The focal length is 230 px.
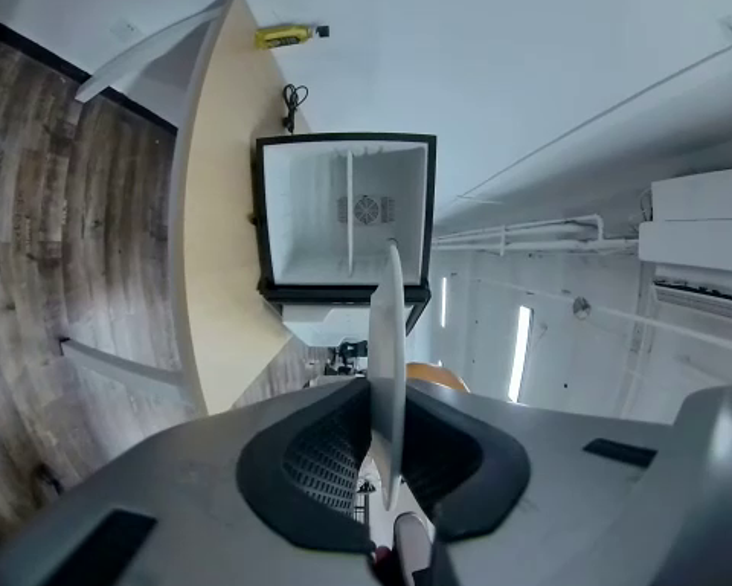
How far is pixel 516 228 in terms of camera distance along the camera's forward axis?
6.985 ft

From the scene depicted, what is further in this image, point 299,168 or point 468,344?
point 468,344

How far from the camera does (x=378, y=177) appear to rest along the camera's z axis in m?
0.665

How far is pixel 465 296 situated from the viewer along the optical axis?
4.824 metres

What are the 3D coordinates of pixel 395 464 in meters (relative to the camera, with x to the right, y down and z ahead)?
(0.012, 0.075, 0.089)

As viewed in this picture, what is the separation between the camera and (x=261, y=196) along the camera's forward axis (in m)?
0.512

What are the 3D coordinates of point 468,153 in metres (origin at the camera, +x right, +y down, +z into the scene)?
(0.633, -0.841, 1.175)

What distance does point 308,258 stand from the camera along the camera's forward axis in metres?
0.739

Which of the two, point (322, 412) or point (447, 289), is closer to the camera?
point (322, 412)

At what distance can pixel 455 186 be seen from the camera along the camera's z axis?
6.212 ft

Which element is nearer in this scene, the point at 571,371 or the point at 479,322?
the point at 571,371

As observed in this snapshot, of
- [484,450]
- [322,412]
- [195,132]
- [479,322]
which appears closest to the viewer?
[484,450]

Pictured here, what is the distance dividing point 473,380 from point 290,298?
197.96 inches

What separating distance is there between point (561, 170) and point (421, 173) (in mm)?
1543

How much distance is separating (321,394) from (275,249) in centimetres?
57.1

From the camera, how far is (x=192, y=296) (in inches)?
13.89

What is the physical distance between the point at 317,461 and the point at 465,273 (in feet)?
17.066

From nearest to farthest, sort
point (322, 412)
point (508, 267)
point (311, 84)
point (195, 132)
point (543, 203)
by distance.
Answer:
point (322, 412)
point (195, 132)
point (311, 84)
point (543, 203)
point (508, 267)

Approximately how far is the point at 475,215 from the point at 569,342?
86.71 inches

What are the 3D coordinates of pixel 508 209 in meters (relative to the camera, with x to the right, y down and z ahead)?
(1.864, -1.048, 2.576)

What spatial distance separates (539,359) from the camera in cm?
273.3

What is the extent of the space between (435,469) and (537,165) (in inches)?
72.82

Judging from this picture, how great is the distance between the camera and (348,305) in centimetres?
60.2
